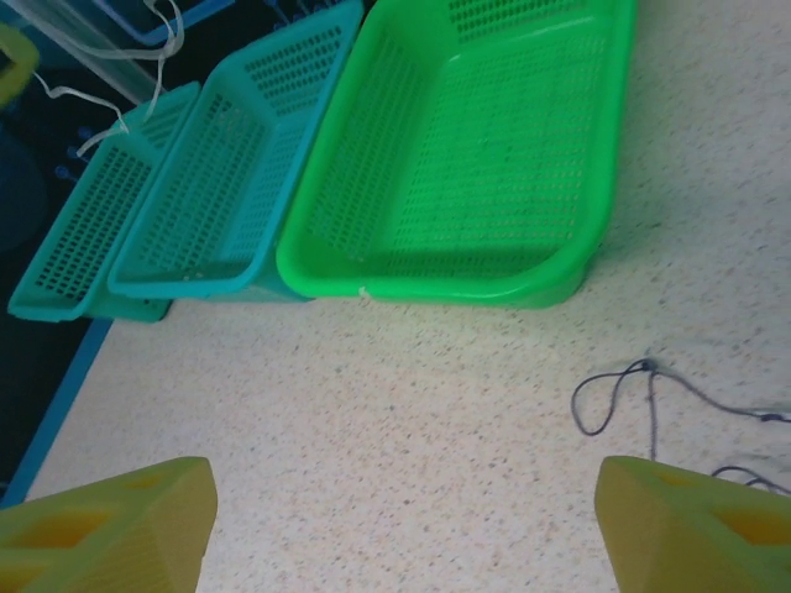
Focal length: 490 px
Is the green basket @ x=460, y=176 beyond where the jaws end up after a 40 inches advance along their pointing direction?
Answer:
no
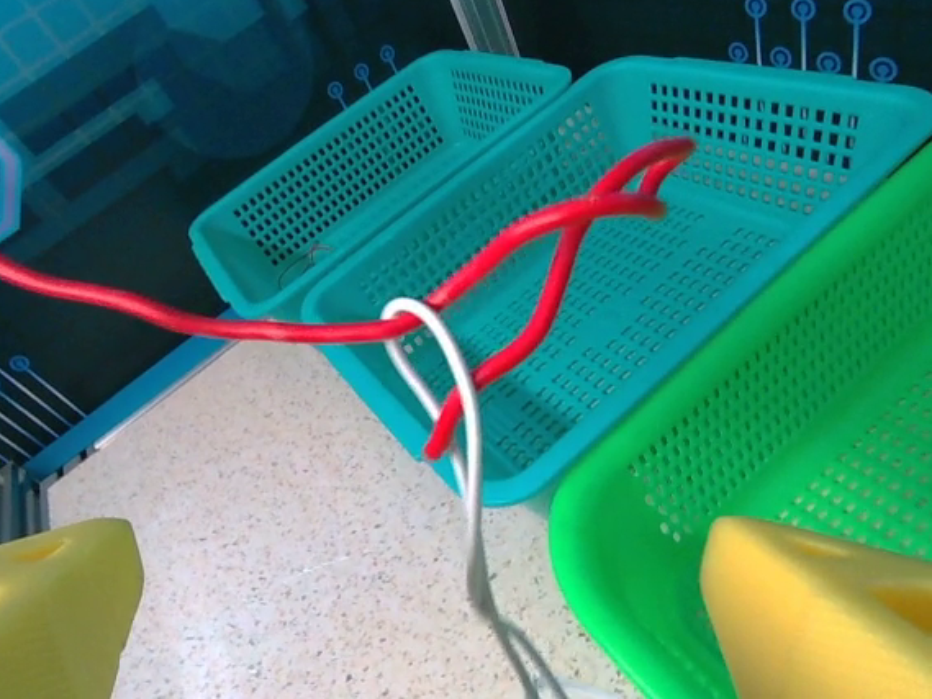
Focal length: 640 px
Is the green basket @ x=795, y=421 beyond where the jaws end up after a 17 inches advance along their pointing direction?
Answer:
no
